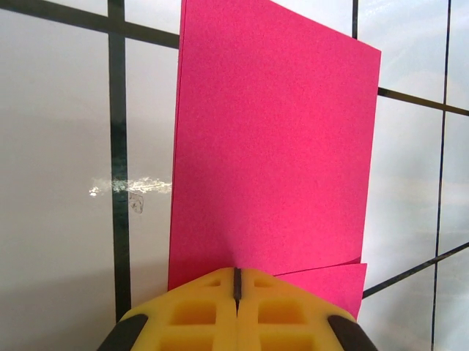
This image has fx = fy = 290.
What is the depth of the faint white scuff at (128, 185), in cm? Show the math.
Physical size ≈ 2.0 cm
Edges: (91, 187), (170, 184)
Size in the image = sqrt((170 - 91)^2 + (187 - 184)^2) = 79 px
Distance from the camera = focal length * physical size / size in the image = 290 * 2.0 / 79 = 7.3 cm
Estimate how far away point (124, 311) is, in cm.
7.6
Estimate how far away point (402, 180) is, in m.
0.158
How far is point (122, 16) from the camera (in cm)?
7.2
